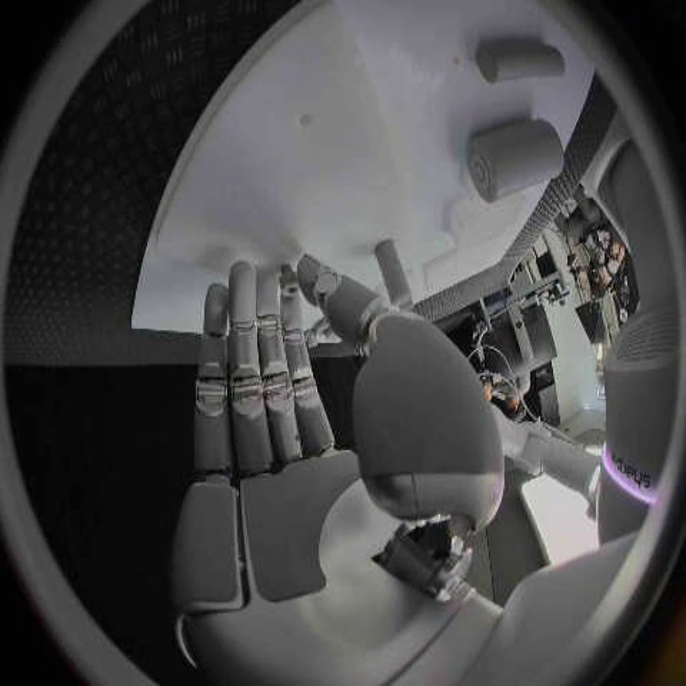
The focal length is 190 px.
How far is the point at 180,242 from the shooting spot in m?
0.08

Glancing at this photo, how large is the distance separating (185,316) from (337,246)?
0.15 metres

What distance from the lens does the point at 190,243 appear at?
79 mm

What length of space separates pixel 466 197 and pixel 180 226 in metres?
0.20

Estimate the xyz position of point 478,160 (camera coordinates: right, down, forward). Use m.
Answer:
(0.080, -0.084, 0.074)

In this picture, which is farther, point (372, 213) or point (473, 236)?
point (473, 236)

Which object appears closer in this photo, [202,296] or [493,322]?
[202,296]

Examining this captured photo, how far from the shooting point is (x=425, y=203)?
120 mm

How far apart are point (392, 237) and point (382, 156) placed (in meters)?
0.07

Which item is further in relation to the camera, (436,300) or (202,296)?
(436,300)

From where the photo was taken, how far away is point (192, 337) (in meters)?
0.20

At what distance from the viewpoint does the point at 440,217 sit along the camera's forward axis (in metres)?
0.14

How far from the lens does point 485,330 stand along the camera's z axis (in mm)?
1013

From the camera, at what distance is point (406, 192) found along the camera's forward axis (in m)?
0.11

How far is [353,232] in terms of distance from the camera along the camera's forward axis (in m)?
0.12

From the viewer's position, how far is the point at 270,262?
0.12 meters

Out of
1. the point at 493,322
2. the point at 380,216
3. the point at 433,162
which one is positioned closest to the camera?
the point at 433,162

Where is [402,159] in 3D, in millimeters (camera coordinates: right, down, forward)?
(35, -81, 84)

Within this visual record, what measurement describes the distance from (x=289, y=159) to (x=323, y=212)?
0.04 metres

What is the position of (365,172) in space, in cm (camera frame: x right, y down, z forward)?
(1.4, -7.1, 8.5)

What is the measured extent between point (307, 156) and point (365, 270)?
0.10 m

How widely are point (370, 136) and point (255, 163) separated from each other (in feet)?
0.17

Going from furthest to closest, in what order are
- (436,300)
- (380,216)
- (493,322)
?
1. (493,322)
2. (436,300)
3. (380,216)
